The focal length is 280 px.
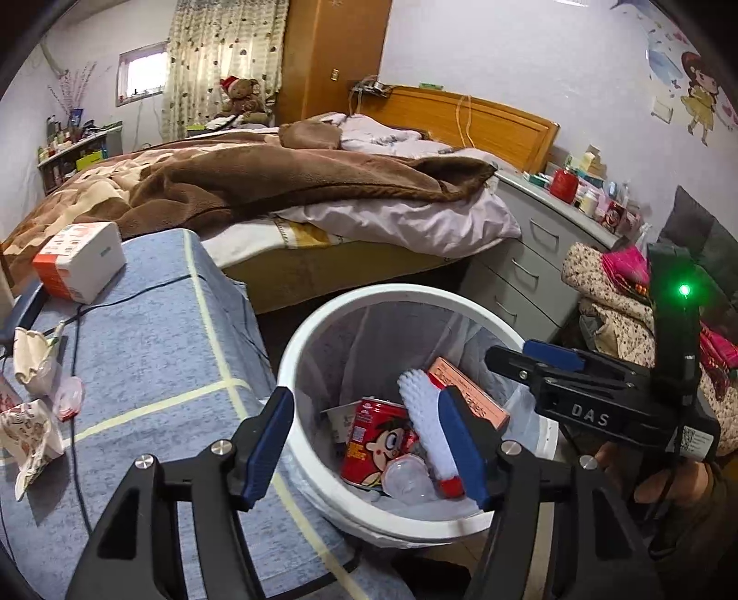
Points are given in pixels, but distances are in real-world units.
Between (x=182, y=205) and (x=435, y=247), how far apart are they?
2.036 feet

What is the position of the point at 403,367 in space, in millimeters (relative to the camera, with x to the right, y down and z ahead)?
(47, 58, 343)

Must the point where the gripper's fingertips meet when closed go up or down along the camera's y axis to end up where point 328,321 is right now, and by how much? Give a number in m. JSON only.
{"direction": "up", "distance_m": 0.033}

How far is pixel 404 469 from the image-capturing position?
22.4 centimetres

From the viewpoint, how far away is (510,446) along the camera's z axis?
0.074 m

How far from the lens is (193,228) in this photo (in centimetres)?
51.3

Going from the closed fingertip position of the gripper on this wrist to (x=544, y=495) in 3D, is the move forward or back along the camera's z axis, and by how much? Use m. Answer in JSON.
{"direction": "back", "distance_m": 0.070}

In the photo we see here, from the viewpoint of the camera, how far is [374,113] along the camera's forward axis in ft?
4.984

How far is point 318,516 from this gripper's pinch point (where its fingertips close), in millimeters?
94

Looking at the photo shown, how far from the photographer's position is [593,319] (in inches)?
16.74

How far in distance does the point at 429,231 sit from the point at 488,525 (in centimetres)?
64.5

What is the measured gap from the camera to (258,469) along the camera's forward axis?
7.3 centimetres

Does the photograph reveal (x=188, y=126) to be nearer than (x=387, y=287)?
No

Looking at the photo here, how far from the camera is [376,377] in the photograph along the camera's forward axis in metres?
0.348

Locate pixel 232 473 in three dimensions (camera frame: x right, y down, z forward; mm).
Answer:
(-39, 45, 68)

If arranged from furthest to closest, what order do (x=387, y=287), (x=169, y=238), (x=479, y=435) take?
(x=169, y=238), (x=387, y=287), (x=479, y=435)

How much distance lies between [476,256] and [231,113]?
225.0cm

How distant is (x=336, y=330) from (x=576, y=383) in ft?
0.696

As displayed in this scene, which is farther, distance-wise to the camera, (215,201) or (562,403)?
(215,201)

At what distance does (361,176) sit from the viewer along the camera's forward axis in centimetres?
60.9

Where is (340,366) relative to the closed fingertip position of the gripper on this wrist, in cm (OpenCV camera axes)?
(-2.8, 1.8, 18.5)

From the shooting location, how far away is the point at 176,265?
285mm

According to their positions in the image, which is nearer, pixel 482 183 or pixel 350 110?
pixel 482 183

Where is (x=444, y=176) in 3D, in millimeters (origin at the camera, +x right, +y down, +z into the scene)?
(237, -427, 752)

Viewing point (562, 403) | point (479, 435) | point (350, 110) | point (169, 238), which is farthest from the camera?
point (350, 110)

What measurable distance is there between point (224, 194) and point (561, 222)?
83.0cm

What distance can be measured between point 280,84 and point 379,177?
2085 millimetres
